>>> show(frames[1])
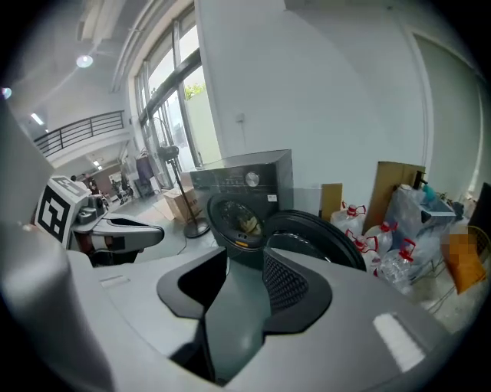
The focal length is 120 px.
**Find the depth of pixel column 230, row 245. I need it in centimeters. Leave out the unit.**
87.6

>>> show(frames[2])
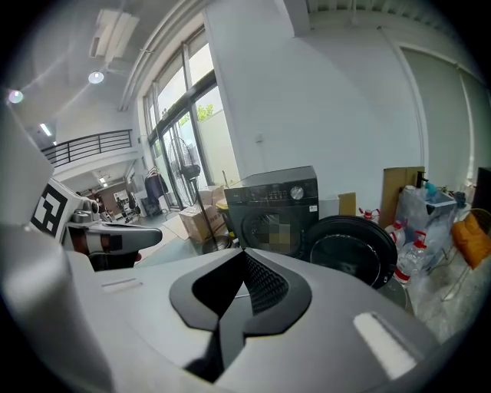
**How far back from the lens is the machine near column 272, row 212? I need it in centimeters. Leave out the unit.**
65.2

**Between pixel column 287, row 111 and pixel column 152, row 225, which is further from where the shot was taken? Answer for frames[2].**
pixel column 152, row 225

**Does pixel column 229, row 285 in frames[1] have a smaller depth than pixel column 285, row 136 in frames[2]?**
yes

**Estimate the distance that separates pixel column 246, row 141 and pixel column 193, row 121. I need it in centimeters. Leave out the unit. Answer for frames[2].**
136.6

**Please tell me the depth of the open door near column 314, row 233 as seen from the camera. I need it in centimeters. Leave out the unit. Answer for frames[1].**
29.3

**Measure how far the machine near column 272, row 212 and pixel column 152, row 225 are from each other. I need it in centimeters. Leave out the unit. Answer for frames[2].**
329.3

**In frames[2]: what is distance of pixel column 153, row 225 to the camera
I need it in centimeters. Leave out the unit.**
253.4

